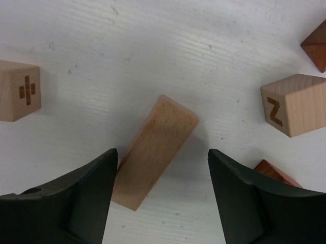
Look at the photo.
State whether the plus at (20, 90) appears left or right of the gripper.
left
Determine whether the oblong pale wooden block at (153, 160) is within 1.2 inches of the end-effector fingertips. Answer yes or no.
Yes.
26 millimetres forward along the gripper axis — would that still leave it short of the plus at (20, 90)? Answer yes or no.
No.
